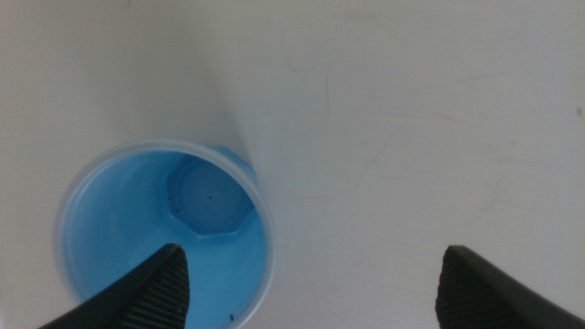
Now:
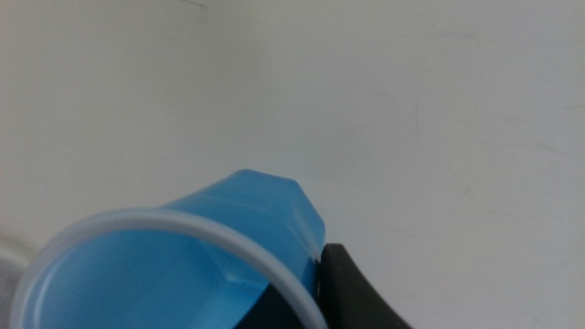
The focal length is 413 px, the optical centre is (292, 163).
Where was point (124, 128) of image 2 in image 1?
[27, 108]
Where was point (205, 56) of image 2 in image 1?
[103, 33]
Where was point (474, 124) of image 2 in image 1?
[376, 96]
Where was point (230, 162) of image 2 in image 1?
[138, 139]
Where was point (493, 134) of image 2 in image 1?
[394, 105]
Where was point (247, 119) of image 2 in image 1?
[152, 96]
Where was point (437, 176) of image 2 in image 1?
[343, 148]
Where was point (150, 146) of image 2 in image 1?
[54, 126]
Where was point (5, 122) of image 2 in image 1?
out of view
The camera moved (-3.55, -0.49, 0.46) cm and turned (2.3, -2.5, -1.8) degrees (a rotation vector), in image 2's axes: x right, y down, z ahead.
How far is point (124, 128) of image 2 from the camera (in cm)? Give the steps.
Same point in image 1: (27, 108)
Lens distortion: small
Corrected for the turn = (27, 108) rotated by (-2.3, 2.5, 1.8) degrees = (54, 118)
Disparity in x = 54 - 124 = -70 px
Pixels from centre = 54 - 292 = -238 px
Depth = (focal length × move right - pixels from centre × move ahead) / disparity = (413 × (-3.55) - (-238) × 0.46) / (-70) = (-1466.15 - (-109.48)) / (-70) = -1356.67 / (-70) = 19.4 cm
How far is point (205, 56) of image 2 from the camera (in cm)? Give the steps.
Same point in image 1: (103, 33)
Lens distortion: small
Corrected for the turn = (103, 33) rotated by (-2.3, 2.5, 1.8) degrees = (130, 48)
Disparity in x = 130 - 205 = -75 px
Pixels from centre = 130 - 292 = -162 px
Depth = (focal length × move right - pixels from centre × move ahead) / disparity = (413 × (-3.55) - (-162) × 0.46) / (-75) = (-1466.15 - (-74.52)) / (-75) = -1391.63 / (-75) = 18.6 cm
